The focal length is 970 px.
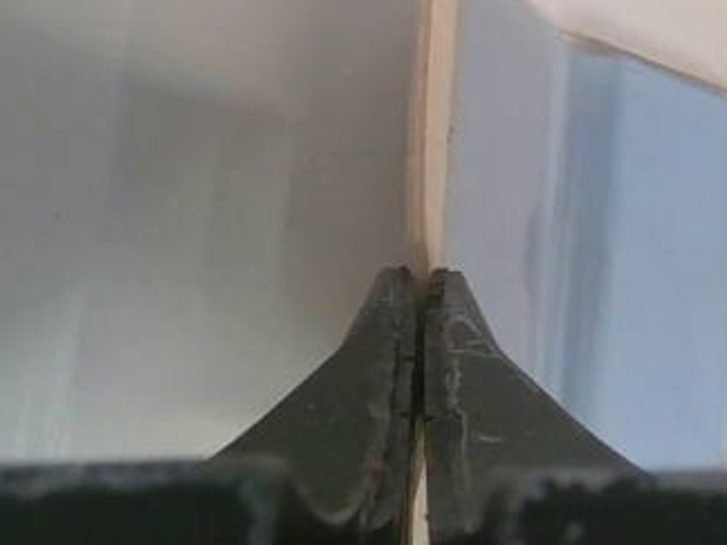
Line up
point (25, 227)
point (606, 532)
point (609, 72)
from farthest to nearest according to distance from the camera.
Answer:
point (609, 72) > point (25, 227) > point (606, 532)

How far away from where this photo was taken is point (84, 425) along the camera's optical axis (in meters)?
0.159

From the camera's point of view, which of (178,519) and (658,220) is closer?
(178,519)

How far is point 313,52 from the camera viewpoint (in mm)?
180

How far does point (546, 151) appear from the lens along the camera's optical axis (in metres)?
0.199

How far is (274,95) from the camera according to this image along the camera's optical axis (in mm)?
176

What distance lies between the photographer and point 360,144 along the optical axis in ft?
0.613

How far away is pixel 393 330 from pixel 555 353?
0.315 feet

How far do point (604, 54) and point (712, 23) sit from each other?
59mm

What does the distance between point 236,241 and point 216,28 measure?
3.8cm

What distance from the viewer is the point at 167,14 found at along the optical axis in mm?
162

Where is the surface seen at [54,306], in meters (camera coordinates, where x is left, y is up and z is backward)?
(0.048, -0.005, -0.155)

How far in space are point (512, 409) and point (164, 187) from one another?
0.091 meters

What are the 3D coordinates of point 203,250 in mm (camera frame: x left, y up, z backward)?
(27, 4, -169)

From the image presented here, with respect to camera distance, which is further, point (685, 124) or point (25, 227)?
point (685, 124)

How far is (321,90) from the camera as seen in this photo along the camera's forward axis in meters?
0.181

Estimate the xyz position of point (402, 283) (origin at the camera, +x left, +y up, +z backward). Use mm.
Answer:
(-6, -1, -138)

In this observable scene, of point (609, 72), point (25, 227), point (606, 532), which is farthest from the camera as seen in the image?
point (609, 72)

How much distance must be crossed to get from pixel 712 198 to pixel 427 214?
0.370ft

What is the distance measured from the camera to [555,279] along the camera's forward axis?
0.202 metres

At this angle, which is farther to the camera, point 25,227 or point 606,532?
point 25,227

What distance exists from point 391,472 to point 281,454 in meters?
0.010

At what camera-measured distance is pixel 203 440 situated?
172 mm
